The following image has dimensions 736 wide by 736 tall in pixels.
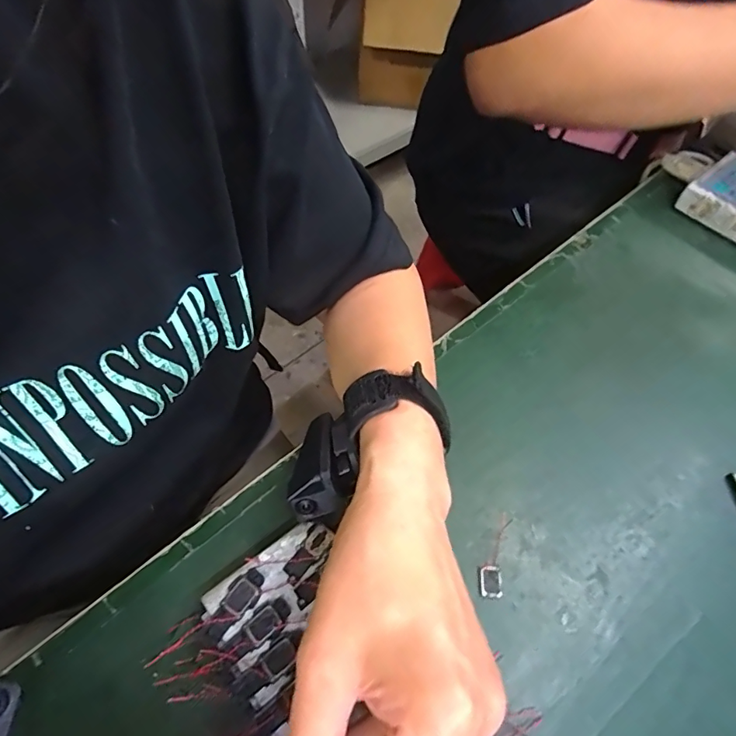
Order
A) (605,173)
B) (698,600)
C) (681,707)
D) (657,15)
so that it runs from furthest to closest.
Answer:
(605,173)
(657,15)
(698,600)
(681,707)

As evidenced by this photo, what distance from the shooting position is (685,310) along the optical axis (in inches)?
16.18

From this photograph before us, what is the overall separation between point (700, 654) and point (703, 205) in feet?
1.291

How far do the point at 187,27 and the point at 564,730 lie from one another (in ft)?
1.255

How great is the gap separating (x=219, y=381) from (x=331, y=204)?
0.142 metres

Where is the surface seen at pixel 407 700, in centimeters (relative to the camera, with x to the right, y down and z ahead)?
(1.3, 10.5, 14.8)

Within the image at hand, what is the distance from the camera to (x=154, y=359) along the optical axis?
261mm

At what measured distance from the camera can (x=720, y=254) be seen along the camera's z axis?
0.445 meters

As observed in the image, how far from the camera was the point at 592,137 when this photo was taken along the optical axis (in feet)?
2.001

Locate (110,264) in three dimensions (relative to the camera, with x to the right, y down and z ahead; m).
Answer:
(-0.123, -0.050, 0.225)

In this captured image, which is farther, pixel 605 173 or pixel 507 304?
pixel 605 173

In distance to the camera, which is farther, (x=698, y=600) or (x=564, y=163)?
(x=564, y=163)

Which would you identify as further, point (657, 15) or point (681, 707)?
point (657, 15)

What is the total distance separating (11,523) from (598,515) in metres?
0.346

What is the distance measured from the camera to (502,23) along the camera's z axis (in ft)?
1.413

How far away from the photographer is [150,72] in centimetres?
19.5

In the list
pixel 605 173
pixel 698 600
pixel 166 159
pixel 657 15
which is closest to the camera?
pixel 166 159

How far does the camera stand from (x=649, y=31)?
37.6cm

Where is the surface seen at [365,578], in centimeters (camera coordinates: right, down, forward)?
(-0.1, 7.8, 17.5)

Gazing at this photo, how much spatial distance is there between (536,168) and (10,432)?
620 millimetres

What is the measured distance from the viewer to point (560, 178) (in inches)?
24.02

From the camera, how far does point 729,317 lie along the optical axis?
1.341 ft

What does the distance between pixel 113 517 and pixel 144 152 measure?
234 mm
